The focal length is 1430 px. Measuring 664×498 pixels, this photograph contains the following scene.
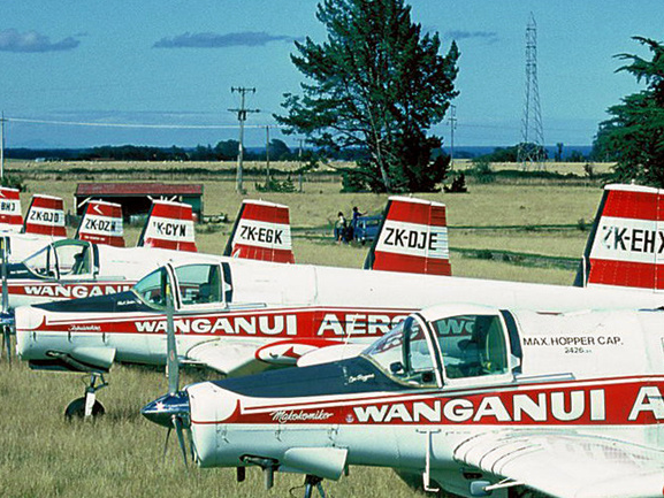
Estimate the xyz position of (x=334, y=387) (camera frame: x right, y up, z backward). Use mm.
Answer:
(18, -1055, -10944)

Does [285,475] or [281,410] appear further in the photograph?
[285,475]

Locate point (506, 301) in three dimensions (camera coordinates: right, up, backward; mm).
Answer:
(2249, -677, -18311)

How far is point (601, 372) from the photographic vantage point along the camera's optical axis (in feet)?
36.6

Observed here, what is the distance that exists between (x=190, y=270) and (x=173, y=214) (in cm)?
1003

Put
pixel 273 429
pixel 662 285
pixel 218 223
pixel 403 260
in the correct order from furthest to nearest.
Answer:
1. pixel 218 223
2. pixel 403 260
3. pixel 662 285
4. pixel 273 429

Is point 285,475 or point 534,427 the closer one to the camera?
point 534,427

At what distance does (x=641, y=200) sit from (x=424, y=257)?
4.80 meters

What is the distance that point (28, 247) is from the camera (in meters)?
34.2

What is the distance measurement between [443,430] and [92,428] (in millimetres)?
7814

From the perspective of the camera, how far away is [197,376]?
21.9 metres

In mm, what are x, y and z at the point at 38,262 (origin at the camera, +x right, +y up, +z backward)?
(-5298, -280, -27006)

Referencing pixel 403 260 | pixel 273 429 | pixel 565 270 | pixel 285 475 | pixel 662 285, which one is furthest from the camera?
pixel 565 270

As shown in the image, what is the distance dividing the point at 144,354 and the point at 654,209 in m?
7.13

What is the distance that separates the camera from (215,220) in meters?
81.3

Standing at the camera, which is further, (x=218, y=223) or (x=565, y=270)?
(x=218, y=223)

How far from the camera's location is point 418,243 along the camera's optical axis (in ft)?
75.3

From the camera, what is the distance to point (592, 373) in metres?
11.1

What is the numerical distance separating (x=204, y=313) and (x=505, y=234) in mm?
54815

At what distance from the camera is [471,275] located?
143 ft

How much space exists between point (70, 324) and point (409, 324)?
9052 millimetres

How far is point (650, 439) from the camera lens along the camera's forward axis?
11.1 meters

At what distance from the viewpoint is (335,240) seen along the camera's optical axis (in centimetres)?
6614
